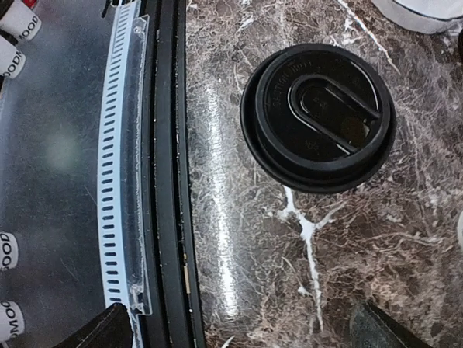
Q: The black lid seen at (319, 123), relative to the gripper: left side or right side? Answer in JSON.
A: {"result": "right"}
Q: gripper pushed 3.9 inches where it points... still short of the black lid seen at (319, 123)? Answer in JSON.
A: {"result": false}
